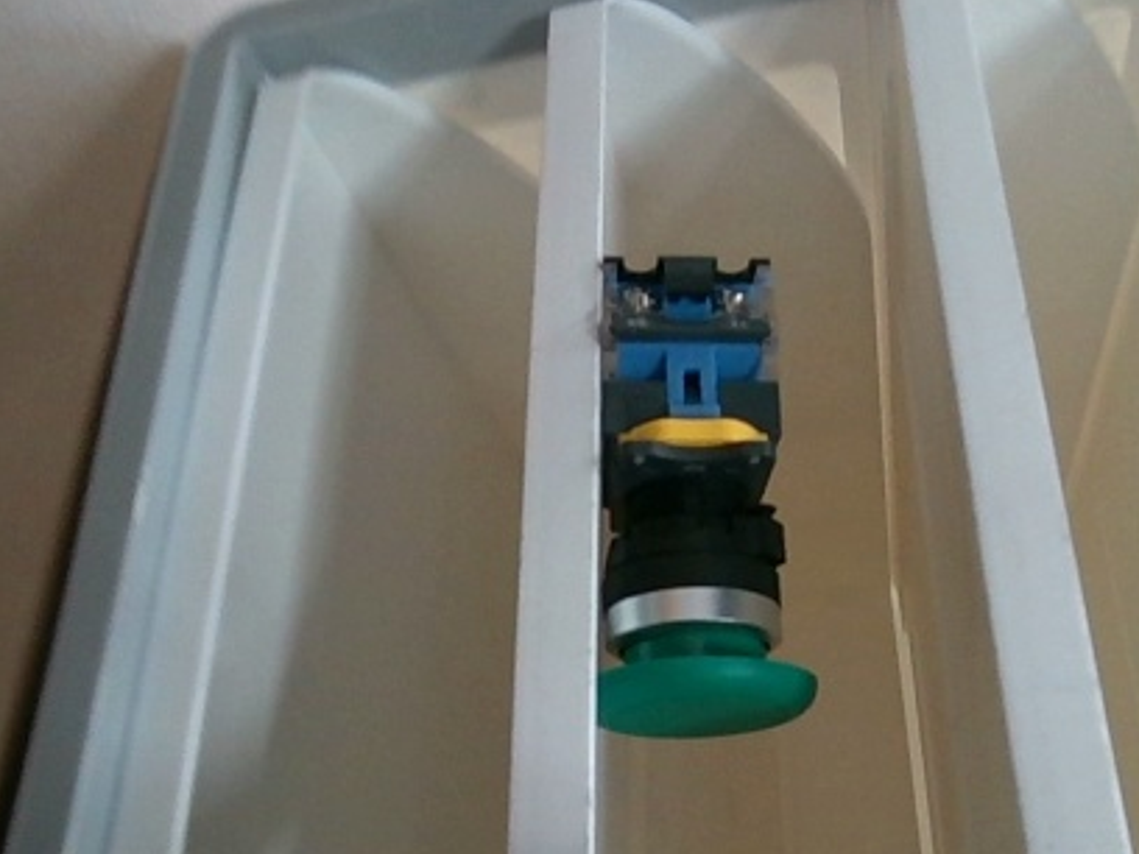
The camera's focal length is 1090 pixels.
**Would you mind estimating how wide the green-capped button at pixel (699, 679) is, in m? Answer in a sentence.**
Edge to edge, the green-capped button at pixel (699, 679) spans 0.017 m.

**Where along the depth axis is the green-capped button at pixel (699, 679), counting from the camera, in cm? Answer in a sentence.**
The green-capped button at pixel (699, 679) sits 15.8 cm from the camera.

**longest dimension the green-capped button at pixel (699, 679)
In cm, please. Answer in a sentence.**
The real-world length of the green-capped button at pixel (699, 679) comes to approximately 3.2 cm.

